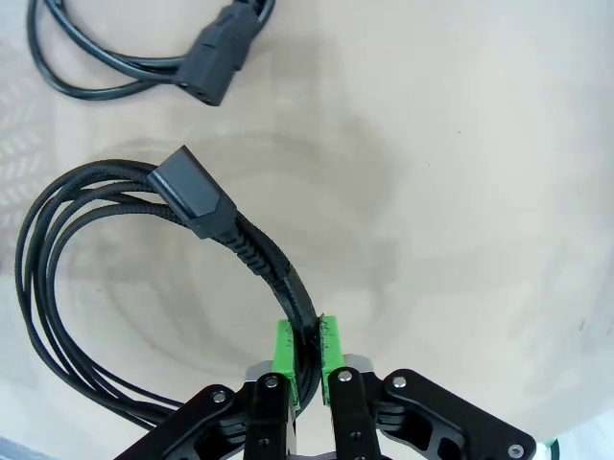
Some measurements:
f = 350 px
the table at x=461, y=144 depth value (centimeters): 17.7
closer to viewer the point at x=484, y=418 vs the point at x=416, y=241: point at x=484, y=418
front-most of the point at x=40, y=85, the point at x=13, y=318: point at x=40, y=85
straight-line distance the point at x=13, y=318 to the point at x=484, y=418 (centimeters): 31.9
